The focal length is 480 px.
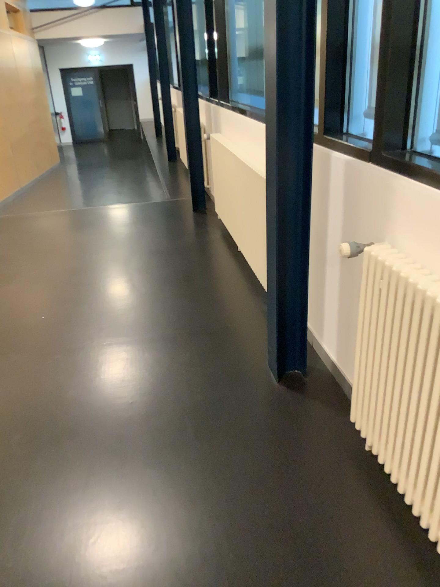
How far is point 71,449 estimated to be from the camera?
2033mm

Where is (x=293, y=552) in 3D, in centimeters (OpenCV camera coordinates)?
(24, 85, 154)

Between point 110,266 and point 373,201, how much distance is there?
2.57m

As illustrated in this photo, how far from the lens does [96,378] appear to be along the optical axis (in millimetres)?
2484

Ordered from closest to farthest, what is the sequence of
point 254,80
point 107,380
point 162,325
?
point 107,380
point 162,325
point 254,80

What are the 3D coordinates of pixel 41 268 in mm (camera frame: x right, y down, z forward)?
(-1443, -152, 3934)

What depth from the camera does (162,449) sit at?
201 cm

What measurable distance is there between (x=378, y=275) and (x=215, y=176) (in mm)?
3190

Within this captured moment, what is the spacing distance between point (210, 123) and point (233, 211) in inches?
51.3

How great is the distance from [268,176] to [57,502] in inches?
61.2

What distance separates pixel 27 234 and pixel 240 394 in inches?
132

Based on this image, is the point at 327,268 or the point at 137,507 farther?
the point at 327,268

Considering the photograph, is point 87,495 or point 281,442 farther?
point 281,442

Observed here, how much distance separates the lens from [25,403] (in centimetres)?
232

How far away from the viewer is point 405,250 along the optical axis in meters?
1.56

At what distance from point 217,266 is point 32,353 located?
1.57 m

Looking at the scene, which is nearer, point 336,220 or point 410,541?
point 410,541

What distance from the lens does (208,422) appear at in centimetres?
214

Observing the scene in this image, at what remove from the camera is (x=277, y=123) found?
1.96 meters

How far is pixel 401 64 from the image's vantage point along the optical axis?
164cm

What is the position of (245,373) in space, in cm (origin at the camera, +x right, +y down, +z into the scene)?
(13, 44, 245)

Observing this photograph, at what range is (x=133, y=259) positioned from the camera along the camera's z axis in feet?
13.1

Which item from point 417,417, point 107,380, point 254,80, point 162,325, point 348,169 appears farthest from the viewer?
point 254,80
